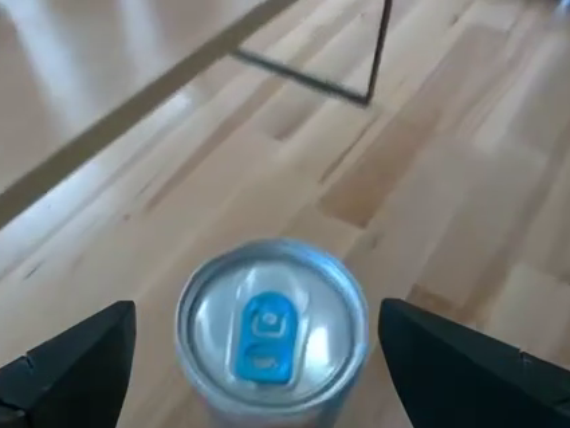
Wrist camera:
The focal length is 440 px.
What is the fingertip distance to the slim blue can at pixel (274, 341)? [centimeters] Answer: 0.6
